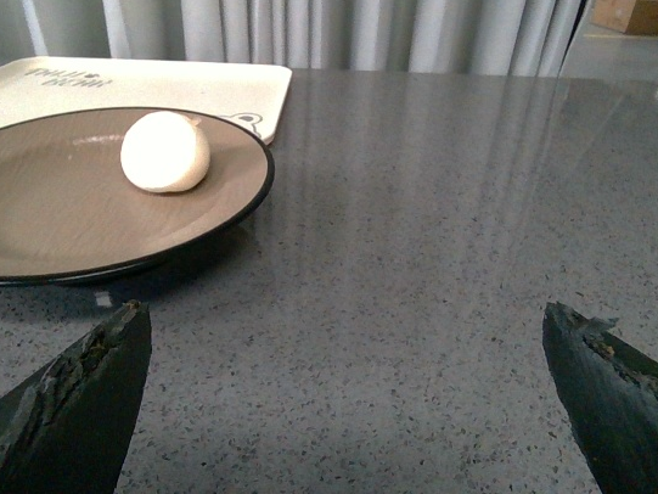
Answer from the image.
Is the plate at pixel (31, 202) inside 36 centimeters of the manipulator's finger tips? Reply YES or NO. YES
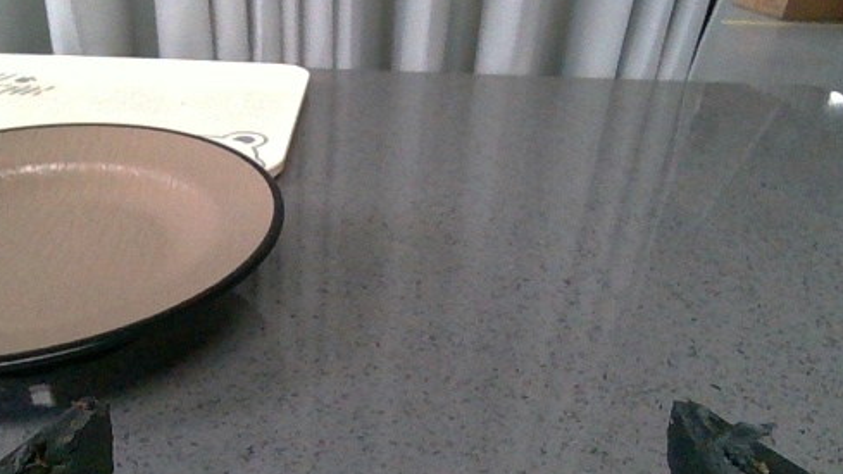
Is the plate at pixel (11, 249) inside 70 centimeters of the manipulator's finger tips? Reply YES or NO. YES
